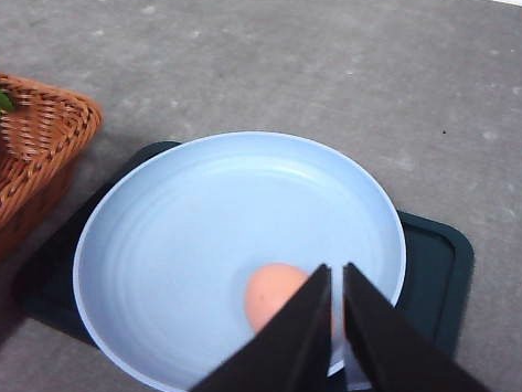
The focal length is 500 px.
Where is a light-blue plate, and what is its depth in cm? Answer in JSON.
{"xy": [221, 207], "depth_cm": 36.0}
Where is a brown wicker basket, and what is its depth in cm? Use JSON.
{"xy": [28, 149], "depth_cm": 39.0}
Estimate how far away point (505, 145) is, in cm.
44.6
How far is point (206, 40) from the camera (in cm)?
55.5
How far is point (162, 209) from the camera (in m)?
0.350
